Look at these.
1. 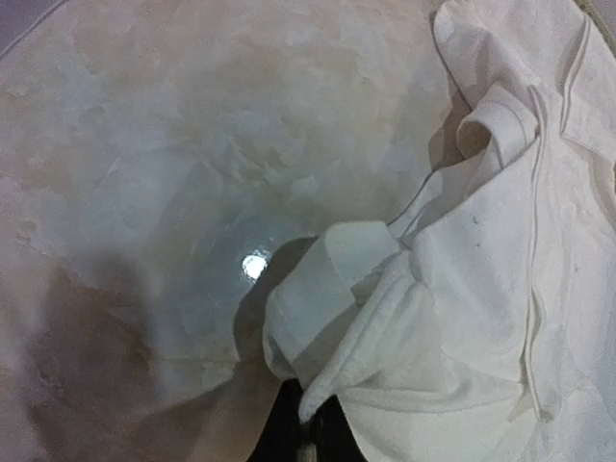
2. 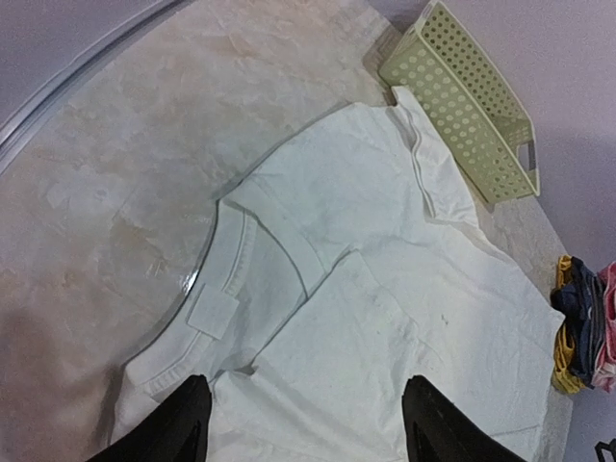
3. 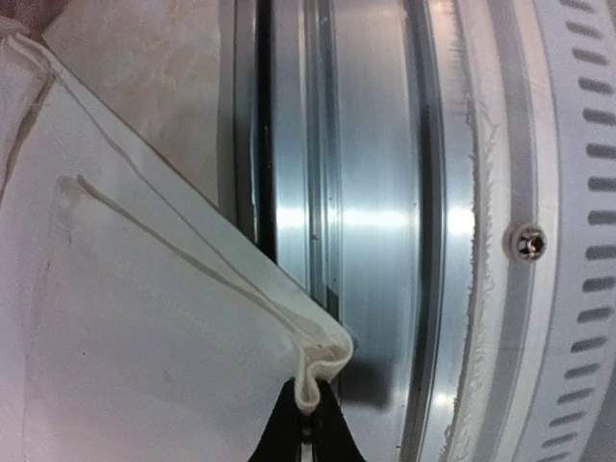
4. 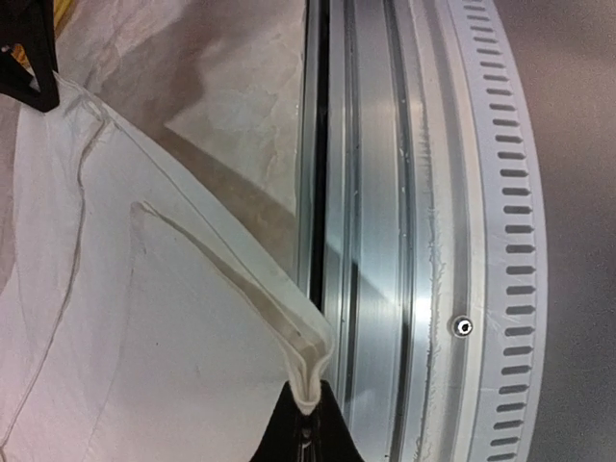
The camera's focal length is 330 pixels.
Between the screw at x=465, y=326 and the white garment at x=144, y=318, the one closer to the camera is the screw.
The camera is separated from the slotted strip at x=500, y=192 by 6.3 inches.
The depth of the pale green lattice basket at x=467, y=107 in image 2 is 13.8 inches.
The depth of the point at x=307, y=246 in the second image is 10.2 inches.
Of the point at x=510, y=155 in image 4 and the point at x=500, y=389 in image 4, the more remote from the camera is the point at x=510, y=155 in image 4.
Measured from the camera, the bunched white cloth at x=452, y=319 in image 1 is 5.0 inches away.
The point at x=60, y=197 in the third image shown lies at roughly 4.1 inches from the camera.
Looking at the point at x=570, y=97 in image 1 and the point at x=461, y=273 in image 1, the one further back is the point at x=570, y=97 in image 1.
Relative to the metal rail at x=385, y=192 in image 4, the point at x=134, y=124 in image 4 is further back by 1.9 inches.
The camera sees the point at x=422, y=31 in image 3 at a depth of 3.2 inches.
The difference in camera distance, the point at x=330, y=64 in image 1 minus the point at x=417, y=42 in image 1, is -1.2 inches.
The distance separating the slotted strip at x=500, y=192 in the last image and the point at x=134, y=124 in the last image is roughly 10.1 inches.
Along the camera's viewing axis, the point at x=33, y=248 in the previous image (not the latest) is 4.3 inches out.
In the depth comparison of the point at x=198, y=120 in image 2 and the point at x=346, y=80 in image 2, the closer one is the point at x=198, y=120 in image 2.
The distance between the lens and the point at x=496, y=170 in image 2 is 15.7 inches.
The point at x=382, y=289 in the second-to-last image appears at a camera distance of 3.5 inches.
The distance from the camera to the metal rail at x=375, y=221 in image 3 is 3.5 inches.
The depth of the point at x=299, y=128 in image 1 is 5.4 inches.
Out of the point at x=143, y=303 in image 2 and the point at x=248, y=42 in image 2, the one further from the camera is the point at x=248, y=42 in image 2.
